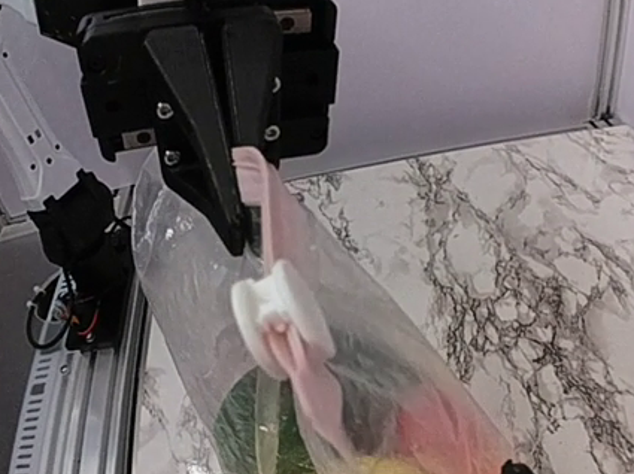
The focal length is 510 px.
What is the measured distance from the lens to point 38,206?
0.470 m

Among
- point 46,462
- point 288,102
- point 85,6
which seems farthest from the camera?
point 46,462

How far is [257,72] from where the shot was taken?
15.7 cm

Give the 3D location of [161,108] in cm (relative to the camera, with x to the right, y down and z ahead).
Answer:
(-5.4, -4.4, 17.0)

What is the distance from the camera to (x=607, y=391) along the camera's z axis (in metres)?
0.384

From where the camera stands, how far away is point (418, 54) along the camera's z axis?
0.673 m

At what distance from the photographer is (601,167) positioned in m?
0.618

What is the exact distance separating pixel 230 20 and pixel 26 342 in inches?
21.05

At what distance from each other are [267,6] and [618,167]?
0.607m

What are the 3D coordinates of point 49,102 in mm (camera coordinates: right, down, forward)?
(-389, -193, 662)

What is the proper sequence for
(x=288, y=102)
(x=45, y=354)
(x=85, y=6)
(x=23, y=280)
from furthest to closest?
(x=23, y=280) → (x=45, y=354) → (x=85, y=6) → (x=288, y=102)

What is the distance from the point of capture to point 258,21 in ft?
0.550

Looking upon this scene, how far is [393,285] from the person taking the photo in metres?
0.524

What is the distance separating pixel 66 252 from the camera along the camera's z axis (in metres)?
0.502

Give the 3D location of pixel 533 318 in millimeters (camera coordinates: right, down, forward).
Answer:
(207, 79, 461)

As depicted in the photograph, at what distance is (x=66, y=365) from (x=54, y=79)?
0.399m

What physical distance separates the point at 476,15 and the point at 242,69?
601mm

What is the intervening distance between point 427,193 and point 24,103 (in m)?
0.473

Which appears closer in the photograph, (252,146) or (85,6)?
(252,146)

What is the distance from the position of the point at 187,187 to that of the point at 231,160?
4.2 centimetres

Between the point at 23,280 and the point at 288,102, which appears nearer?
the point at 288,102

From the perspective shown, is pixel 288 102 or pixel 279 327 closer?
pixel 279 327

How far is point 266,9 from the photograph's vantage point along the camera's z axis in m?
0.173
